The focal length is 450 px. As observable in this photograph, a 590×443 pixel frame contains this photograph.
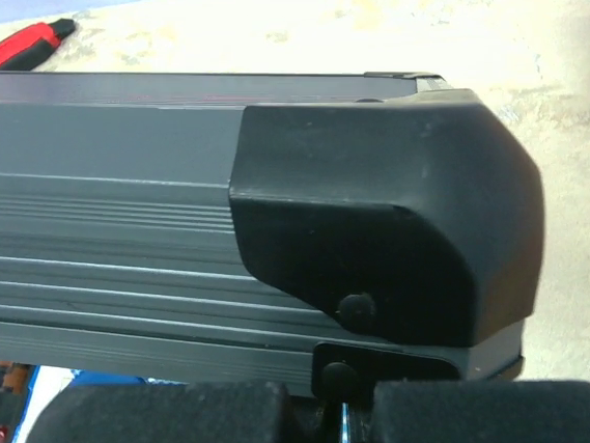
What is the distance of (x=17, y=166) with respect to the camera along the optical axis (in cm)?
8.3

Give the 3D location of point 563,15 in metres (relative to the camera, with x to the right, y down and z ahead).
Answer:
(0.217, -0.168, 0.340)

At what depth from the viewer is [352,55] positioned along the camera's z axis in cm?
36.8

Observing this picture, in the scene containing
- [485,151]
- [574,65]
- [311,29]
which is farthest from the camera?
[311,29]

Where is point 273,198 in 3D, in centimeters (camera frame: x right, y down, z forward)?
(-0.3, -0.3, 6.4)

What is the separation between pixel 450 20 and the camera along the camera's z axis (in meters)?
0.361

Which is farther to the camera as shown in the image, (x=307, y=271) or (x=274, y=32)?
(x=274, y=32)

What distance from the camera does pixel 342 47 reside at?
37.3 cm

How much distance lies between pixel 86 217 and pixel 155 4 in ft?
1.376

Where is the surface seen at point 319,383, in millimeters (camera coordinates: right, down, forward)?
(5, 28, 79)

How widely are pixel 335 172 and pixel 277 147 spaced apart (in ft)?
0.033

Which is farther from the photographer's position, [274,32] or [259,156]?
[274,32]

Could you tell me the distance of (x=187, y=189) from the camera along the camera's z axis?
0.239ft

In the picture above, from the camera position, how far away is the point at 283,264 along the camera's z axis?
7.0cm

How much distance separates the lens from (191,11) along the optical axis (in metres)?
0.424

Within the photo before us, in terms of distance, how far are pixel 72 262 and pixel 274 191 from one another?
0.044 meters

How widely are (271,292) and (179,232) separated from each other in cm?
1.8

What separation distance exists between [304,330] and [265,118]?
36 millimetres

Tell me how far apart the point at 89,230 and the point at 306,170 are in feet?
0.137

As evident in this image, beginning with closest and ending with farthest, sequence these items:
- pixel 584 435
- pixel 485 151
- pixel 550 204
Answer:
pixel 584 435, pixel 485 151, pixel 550 204

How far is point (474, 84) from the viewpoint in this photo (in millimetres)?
333

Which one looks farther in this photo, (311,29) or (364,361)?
(311,29)

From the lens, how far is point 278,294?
7.6 centimetres
